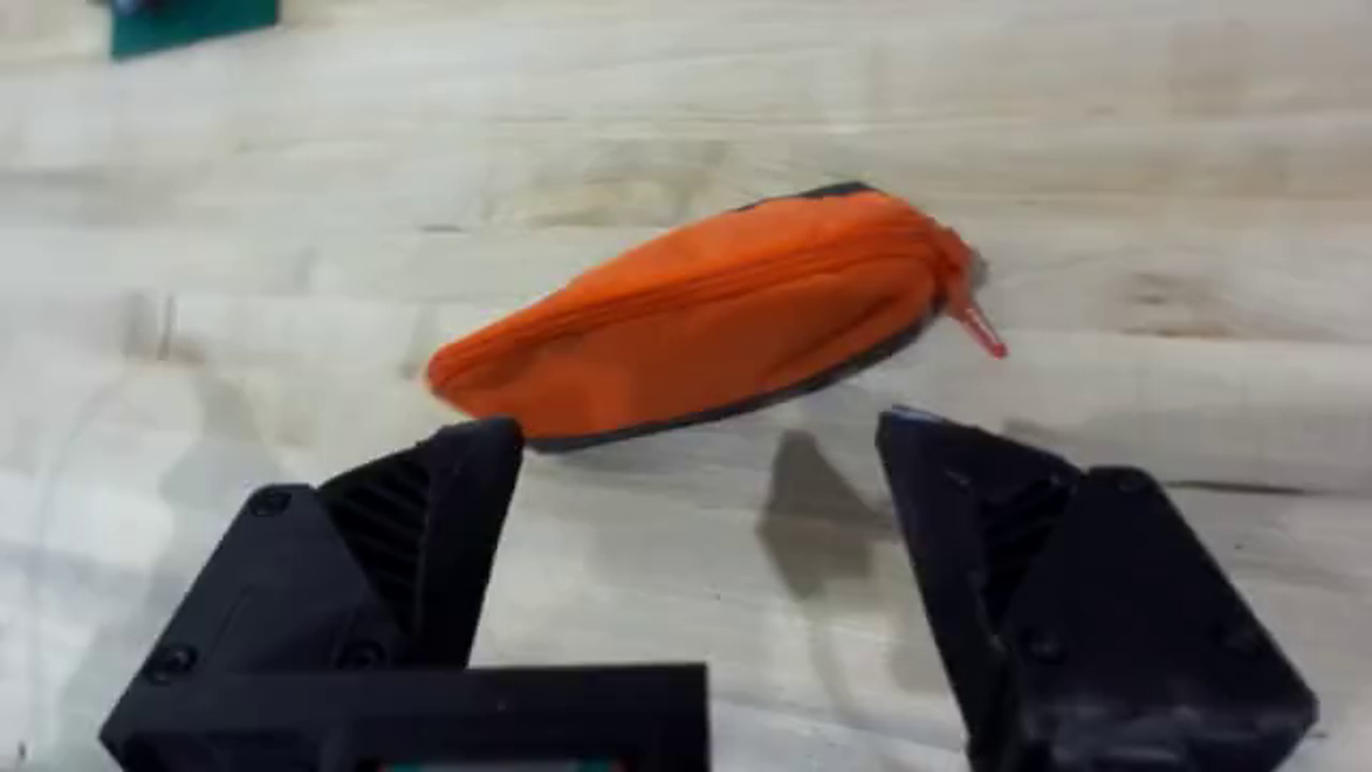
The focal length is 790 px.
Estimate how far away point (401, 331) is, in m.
0.454
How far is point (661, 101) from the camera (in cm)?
41.2
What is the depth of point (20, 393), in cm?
56.4
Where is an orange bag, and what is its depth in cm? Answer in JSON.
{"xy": [783, 290], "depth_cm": 29.7}
